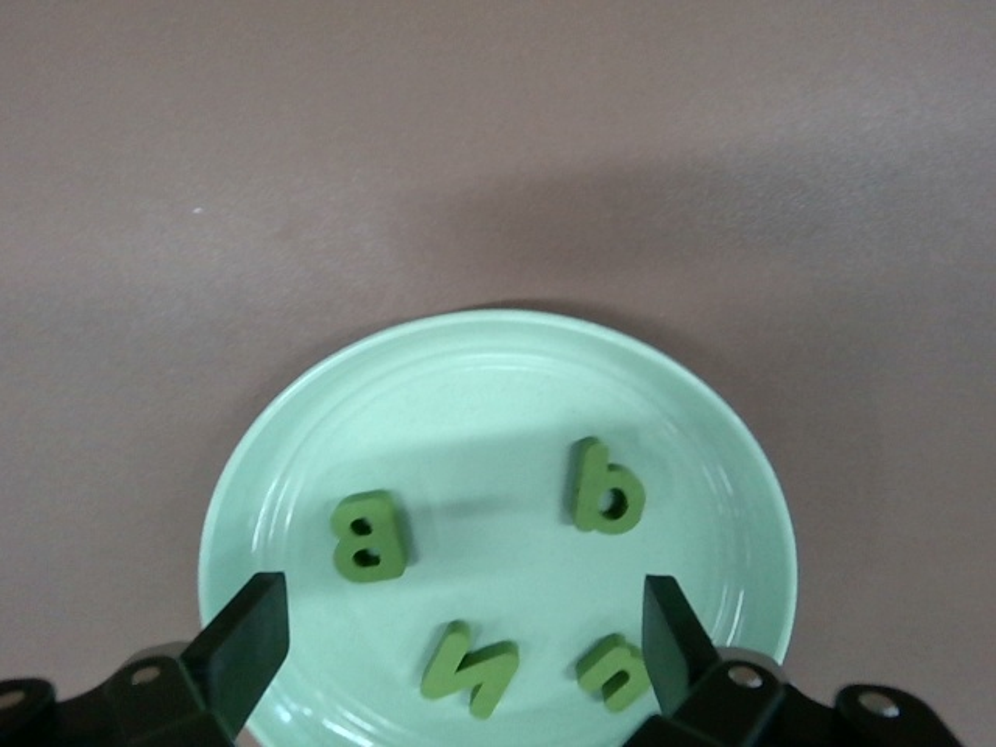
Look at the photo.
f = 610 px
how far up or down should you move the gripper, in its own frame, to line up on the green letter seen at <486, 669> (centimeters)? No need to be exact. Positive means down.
5
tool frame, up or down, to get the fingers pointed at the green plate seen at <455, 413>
up
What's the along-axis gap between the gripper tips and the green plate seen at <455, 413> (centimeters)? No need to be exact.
5
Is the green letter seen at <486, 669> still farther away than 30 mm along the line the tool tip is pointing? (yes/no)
Yes.
